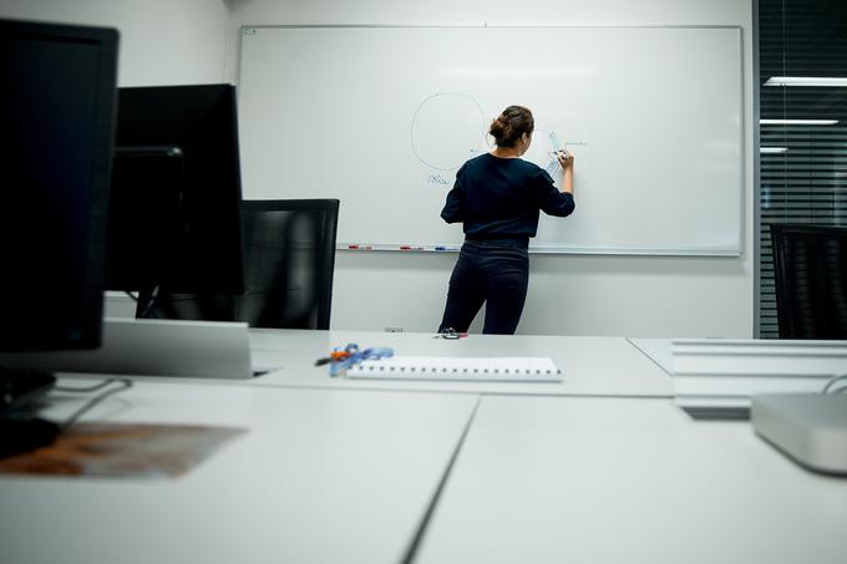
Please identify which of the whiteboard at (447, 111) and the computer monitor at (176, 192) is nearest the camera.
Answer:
I'd say the computer monitor.
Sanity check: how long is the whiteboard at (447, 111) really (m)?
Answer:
Maybe 2.31 m.
